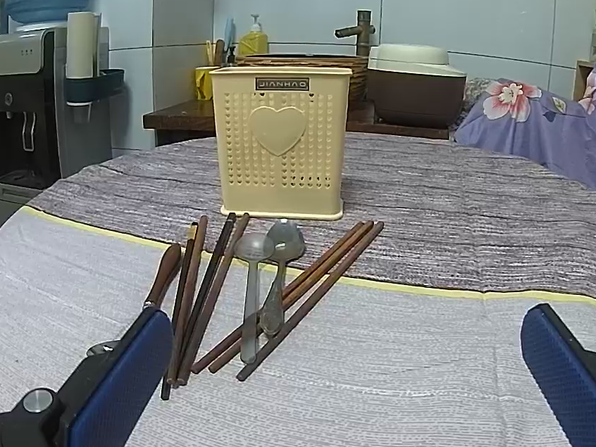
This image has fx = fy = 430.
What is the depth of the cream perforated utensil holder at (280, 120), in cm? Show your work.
Actual span: about 12.9 cm
Opposite edges: (217, 140), (343, 144)
Apparent span = sqrt((343 - 217)^2 + (144 - 140)^2) = 126 px
Distance from the camera = focal length * actual span / apparent span = 430 * 12.9 / 126 = 44.0 cm
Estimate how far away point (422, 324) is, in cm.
28.8
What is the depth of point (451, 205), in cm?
50.7
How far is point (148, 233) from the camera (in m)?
0.403
